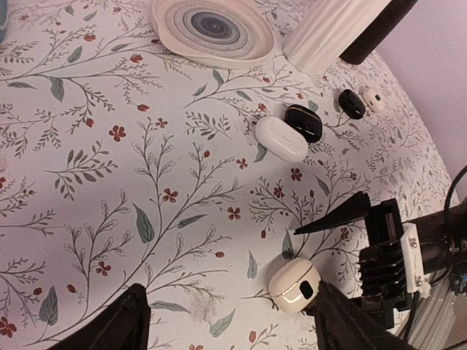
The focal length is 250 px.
Q1. A scanner reads this picture one horizontal line at a time, beginning with the top line. Which of the plain white oval pod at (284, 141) or the tall white ribbed ceramic vase does it reach first?
A1. The tall white ribbed ceramic vase.

Q2. In which direction, right or left, would the tall white ribbed ceramic vase travel across the frame if it were taken away from the middle?
A2. Right.

Q3. A vertical line starts at the photo's centre and slides sideways. To cross the tall white ribbed ceramic vase before reaching a side edge, which way should it slide, left or right?
A3. Right.

